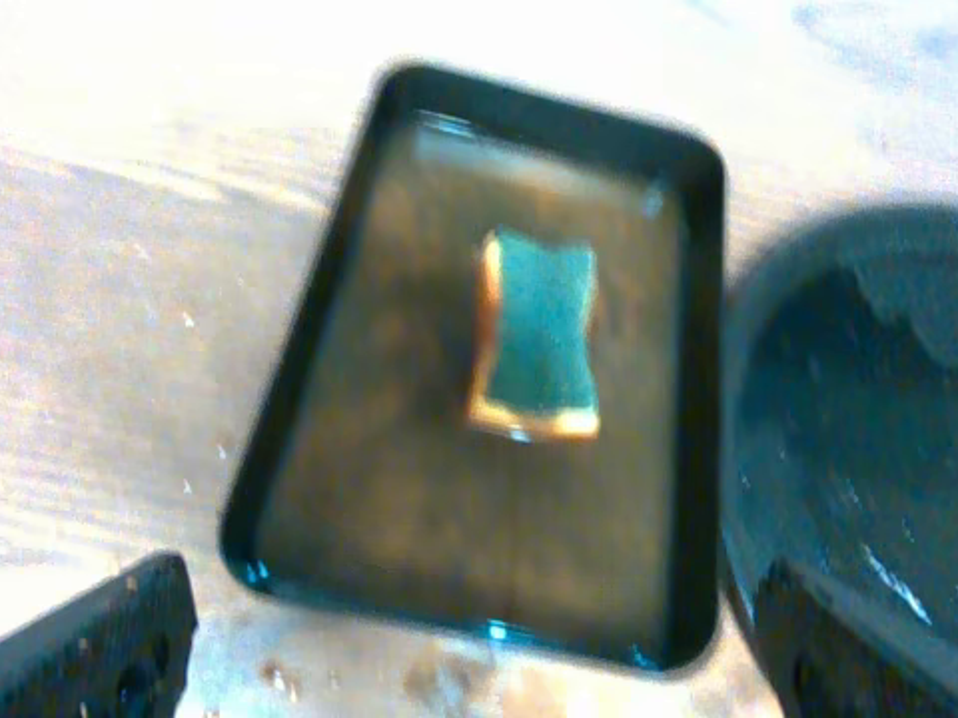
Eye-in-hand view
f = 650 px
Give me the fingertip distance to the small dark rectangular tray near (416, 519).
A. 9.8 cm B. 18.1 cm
B. 18.1 cm
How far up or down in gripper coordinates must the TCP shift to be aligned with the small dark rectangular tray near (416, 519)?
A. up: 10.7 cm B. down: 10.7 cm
B. down: 10.7 cm
